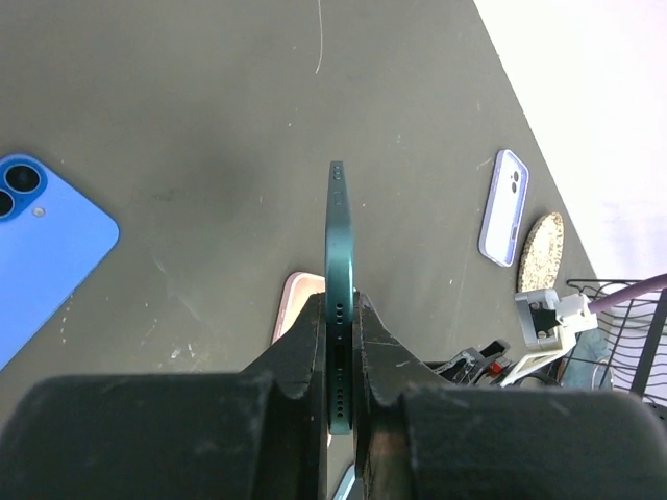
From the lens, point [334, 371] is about 11.0 cm away.
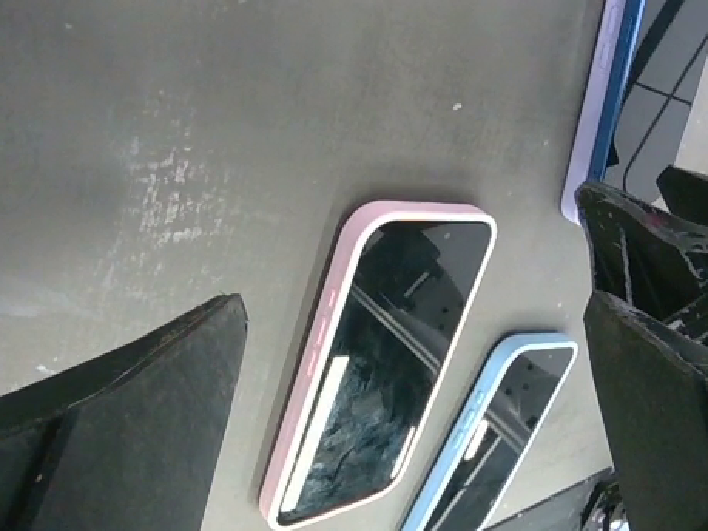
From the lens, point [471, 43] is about 20.6 cm away.
